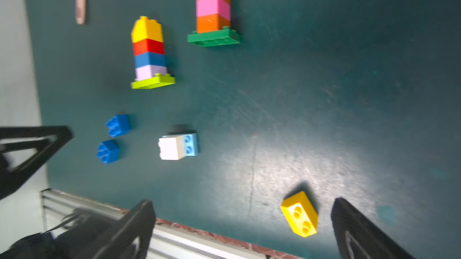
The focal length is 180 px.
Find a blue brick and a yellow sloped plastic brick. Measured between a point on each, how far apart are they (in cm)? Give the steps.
Blue brick: at (118, 126), depth ~ 35.1 cm
Yellow sloped plastic brick: at (148, 28), depth ~ 28.8 cm
Gap in the image plane ~ 17.3 cm
Depth gap = 35.1 - 28.8 = 6.3 cm
Straight-line distance = sqrt(gap in the image plane**2 + depth gap**2) = sqrt(17.3**2 + 6.3**2) = 18.4 cm
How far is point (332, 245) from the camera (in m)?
0.215
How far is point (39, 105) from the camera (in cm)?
54.3
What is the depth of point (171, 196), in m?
0.325
